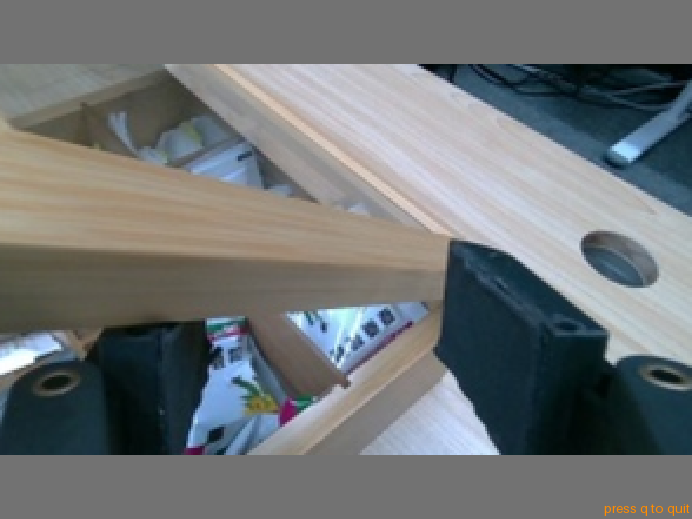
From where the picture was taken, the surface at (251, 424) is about 0.190 m away.
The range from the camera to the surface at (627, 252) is 0.396 m.
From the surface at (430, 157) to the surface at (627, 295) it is 0.163 m.
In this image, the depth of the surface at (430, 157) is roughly 0.419 m.
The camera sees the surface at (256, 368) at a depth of 0.221 m.
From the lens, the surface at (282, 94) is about 0.443 m away.
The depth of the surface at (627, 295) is 0.357 m.
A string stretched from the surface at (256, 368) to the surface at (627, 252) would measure 0.297 m.
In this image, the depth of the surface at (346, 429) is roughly 0.198 m.
